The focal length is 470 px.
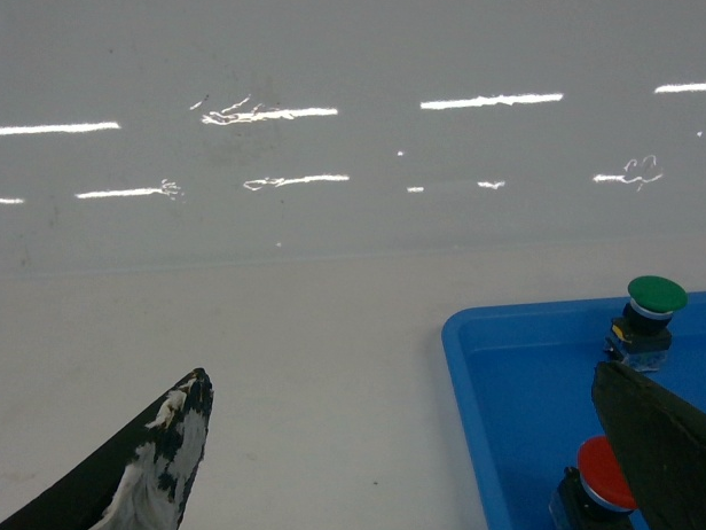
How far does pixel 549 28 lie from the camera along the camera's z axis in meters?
0.49

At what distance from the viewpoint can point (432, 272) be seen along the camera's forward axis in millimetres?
504

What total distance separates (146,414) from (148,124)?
507 millimetres

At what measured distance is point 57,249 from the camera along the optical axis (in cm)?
54.5

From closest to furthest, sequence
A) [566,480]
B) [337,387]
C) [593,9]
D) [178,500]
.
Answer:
[178,500] → [566,480] → [337,387] → [593,9]

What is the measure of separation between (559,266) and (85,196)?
534 mm

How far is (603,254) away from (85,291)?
0.58m

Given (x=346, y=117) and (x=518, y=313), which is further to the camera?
(x=346, y=117)

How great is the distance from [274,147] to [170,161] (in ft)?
0.39

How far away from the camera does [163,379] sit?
404 millimetres

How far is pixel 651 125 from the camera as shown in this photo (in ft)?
1.68

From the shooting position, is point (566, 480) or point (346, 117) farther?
point (346, 117)

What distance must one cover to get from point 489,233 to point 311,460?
1.102 feet

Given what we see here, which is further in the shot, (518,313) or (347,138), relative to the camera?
(347,138)

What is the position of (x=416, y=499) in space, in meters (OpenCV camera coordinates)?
(0.042, 0.154, 0.298)

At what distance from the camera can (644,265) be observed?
48.8 centimetres

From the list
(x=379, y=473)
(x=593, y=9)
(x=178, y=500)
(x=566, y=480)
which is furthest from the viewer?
(x=593, y=9)

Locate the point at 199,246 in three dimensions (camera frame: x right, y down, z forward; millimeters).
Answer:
(-178, -22, 548)

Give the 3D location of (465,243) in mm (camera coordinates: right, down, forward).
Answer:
(133, -25, 542)

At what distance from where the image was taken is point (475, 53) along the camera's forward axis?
0.49 meters

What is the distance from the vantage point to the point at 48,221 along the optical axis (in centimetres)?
53.8

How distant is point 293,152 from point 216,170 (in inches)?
3.57

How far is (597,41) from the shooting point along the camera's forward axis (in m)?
0.49
